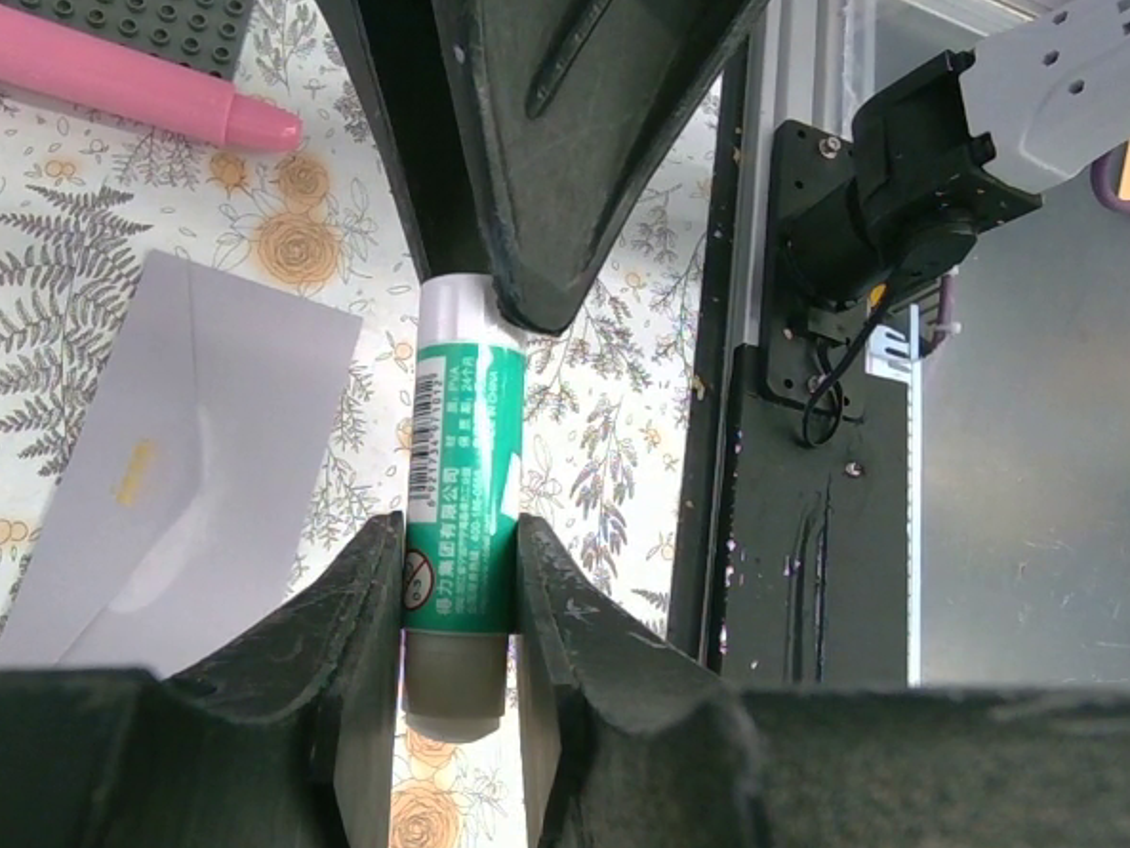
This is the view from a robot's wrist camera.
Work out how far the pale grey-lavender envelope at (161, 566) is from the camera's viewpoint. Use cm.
37.0 centimeters.
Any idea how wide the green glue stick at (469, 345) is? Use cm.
1.8 centimeters.
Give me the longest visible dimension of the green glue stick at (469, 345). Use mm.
77 millimeters.
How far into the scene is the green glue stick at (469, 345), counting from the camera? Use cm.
13.7 centimeters.
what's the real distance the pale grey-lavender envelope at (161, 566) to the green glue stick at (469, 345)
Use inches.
11.1 inches.
